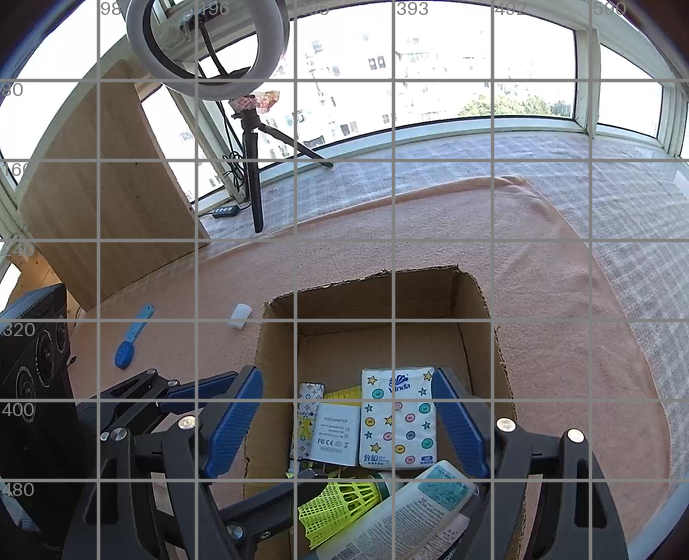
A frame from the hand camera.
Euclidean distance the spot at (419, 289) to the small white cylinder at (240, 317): 20.5 centimeters
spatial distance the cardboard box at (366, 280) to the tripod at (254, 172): 28.6 centimeters
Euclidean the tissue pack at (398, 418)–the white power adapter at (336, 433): 4.7 centimeters
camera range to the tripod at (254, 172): 36.1 centimeters
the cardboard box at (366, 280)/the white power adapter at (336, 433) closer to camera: The white power adapter
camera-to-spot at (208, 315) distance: 32.6 centimeters
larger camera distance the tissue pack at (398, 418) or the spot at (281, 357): The spot at (281, 357)
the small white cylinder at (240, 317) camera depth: 29.5 centimeters
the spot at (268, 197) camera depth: 46.3 centimeters
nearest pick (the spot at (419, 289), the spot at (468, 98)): The spot at (419, 289)
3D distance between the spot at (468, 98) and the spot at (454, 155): 18.9 centimeters
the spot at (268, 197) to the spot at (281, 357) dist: 35.4 centimeters
